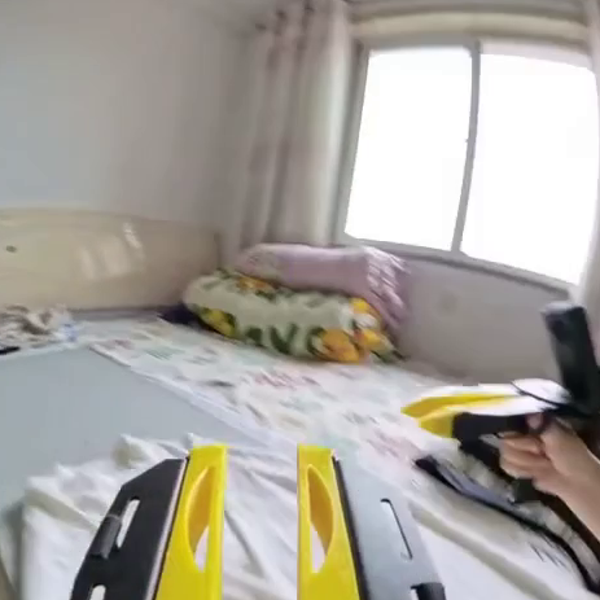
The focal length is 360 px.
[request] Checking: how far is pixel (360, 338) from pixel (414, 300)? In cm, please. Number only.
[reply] 78.7
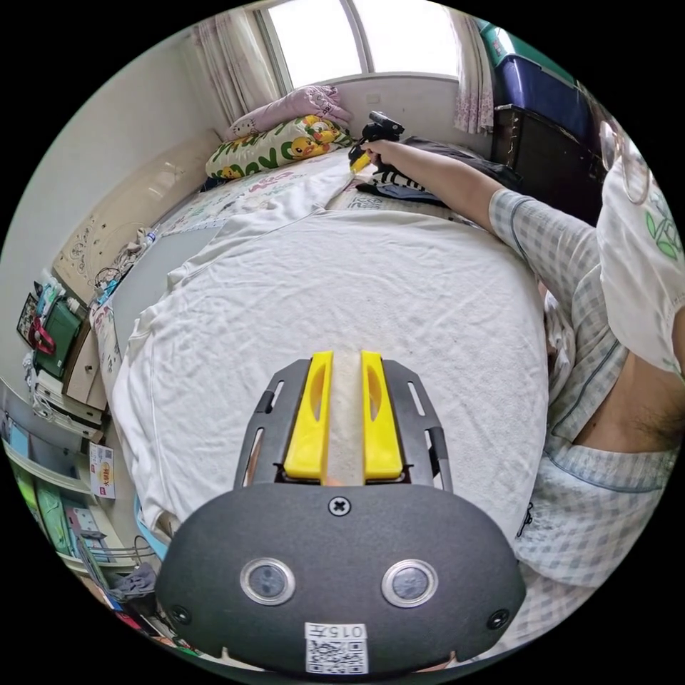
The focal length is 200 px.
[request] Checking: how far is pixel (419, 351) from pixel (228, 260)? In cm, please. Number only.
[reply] 53.8
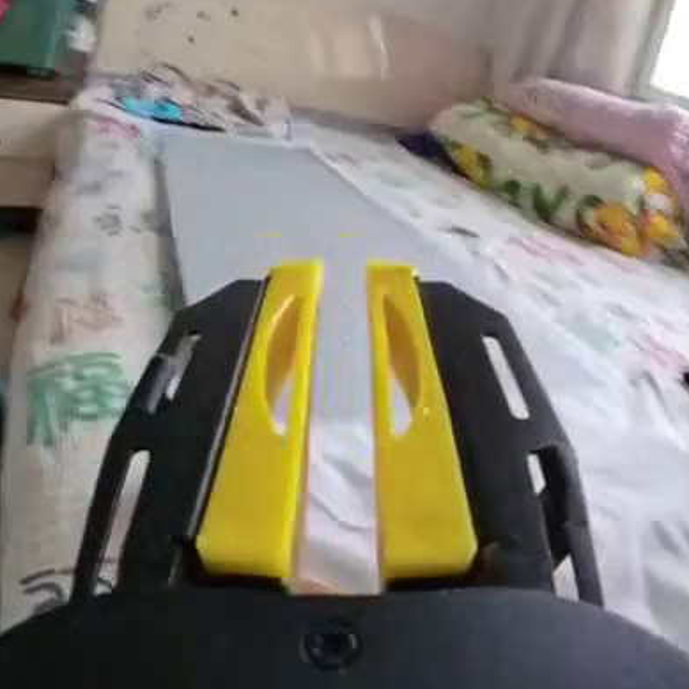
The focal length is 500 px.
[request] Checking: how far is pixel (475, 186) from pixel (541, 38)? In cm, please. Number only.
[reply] 149.1
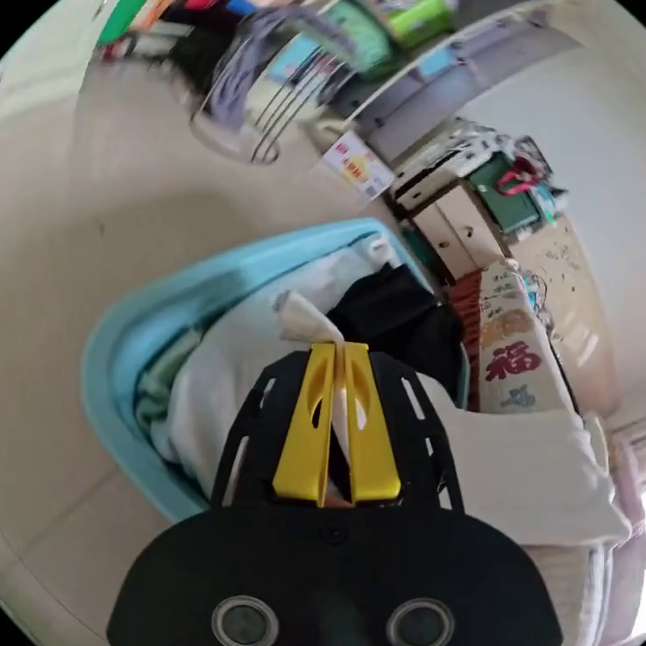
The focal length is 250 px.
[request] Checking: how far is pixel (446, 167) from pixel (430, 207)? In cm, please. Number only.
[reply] 39.1
